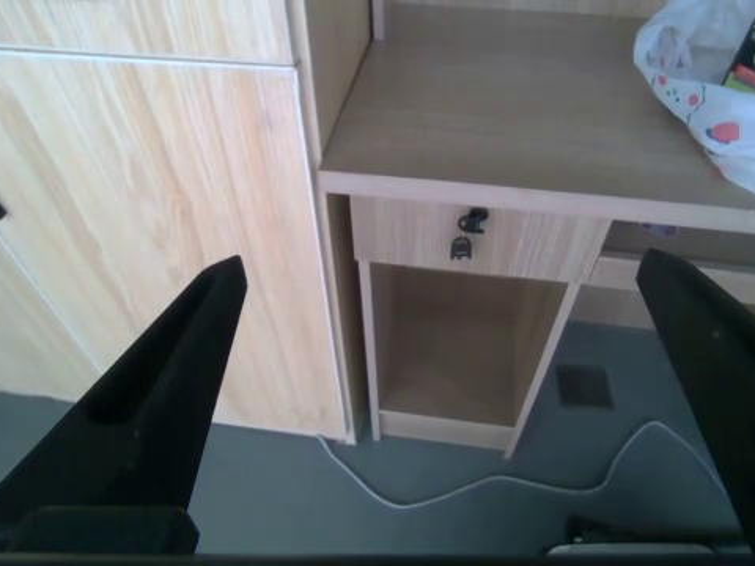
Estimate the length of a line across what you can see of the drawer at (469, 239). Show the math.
Physical size ≈ 28.9 cm
Opposite edges: (353, 228), (597, 251)
Size in the image = √((597 − 353)² + (251 − 228)²) = 245 px
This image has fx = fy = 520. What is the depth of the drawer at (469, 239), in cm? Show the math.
Depth = focal length × physical size ÷ size in the image = 520 × 28.9 ÷ 245 = 61.3 cm
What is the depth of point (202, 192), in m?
0.606
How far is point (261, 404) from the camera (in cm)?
100.7
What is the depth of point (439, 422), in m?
1.038
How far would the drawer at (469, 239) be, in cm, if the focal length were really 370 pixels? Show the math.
Depth = focal length × physical size ÷ size in the image = 370 × 28.9 ÷ 245 = 43.6 cm
